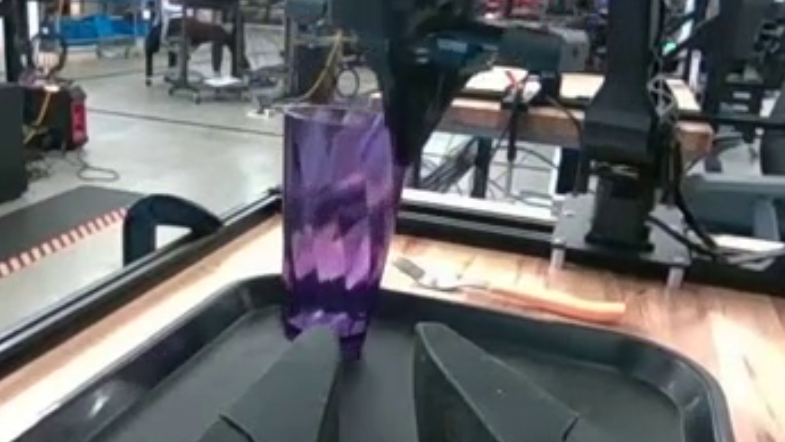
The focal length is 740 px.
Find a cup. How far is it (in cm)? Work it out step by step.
Position in the image: (340, 244)
Edges: (342, 103), (342, 342)
Size in pixels = 342 - 103 = 239 px
Real size ≈ 16.8 cm
Distance from the camera = focal length * real size / size in pixels = 740 * 16.8 / 239 = 52.0 cm
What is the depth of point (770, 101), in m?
2.150
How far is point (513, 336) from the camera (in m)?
0.554
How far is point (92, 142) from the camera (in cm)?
455.7
